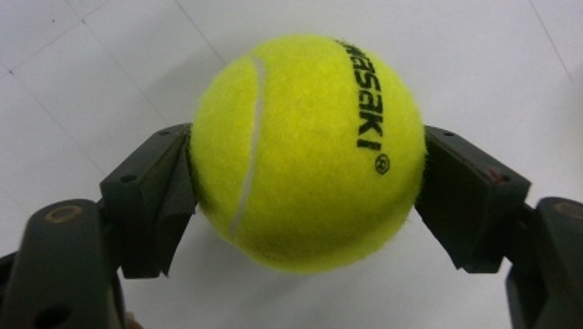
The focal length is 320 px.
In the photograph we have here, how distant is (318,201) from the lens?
61 millimetres

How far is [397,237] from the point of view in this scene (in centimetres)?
14.0

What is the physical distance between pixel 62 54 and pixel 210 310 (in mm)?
111

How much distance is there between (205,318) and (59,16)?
4.91 inches

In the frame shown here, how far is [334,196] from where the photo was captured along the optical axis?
0.200 feet

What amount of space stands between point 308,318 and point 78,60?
13.5 centimetres

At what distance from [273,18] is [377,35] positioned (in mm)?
42

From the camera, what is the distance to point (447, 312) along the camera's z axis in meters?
0.149

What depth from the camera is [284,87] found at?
61 millimetres

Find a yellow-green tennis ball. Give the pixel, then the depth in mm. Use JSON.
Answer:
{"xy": [308, 149], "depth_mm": 58}

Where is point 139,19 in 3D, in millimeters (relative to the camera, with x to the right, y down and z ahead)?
(-54, -52, 113)

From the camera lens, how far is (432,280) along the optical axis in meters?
0.145

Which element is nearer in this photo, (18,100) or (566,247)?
(566,247)

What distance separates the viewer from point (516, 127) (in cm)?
14.3

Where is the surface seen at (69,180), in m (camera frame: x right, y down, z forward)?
(-0.081, 0.006, 0.115)

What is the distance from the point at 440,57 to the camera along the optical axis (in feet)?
0.437

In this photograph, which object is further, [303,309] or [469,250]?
[303,309]

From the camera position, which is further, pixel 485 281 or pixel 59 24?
pixel 485 281
